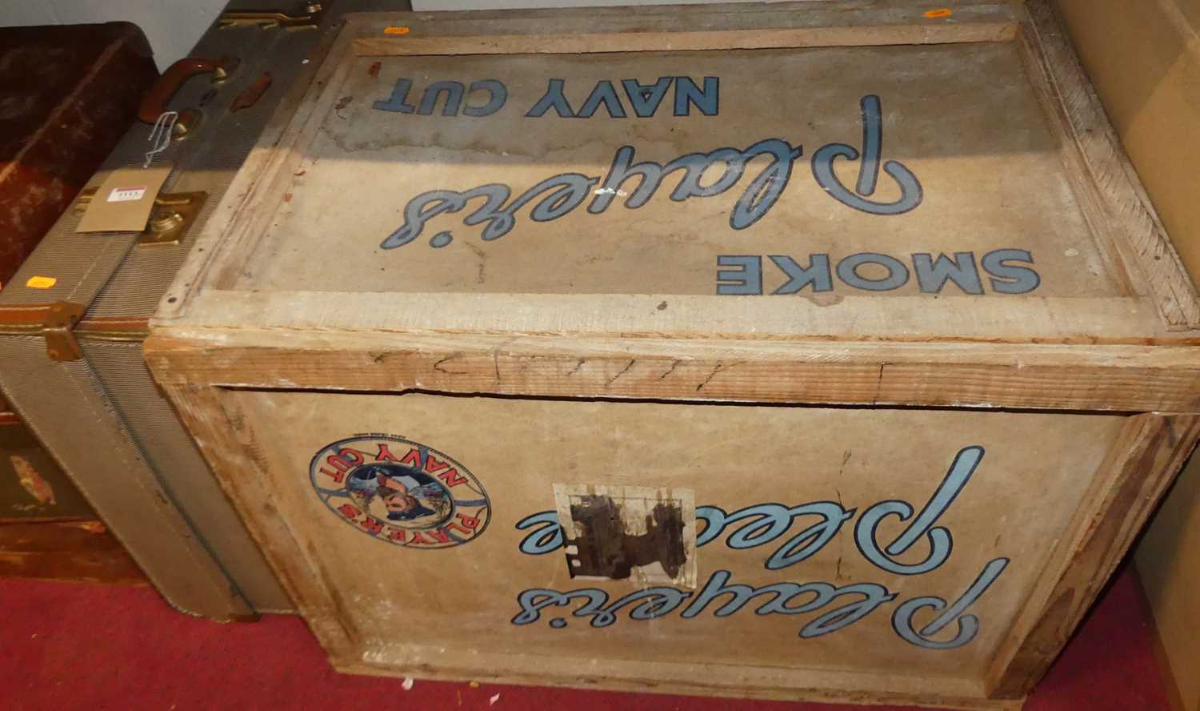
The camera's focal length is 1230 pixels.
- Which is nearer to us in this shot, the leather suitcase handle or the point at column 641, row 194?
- The point at column 641, row 194
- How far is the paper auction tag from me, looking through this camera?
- 90.6 cm
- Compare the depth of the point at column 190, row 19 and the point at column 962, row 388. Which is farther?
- The point at column 190, row 19
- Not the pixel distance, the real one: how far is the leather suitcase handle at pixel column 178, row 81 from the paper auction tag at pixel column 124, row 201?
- 14.9 cm
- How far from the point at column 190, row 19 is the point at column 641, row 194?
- 68.8 cm
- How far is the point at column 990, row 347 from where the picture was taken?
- 71.8 cm
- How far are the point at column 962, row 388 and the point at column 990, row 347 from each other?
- 3.0 cm
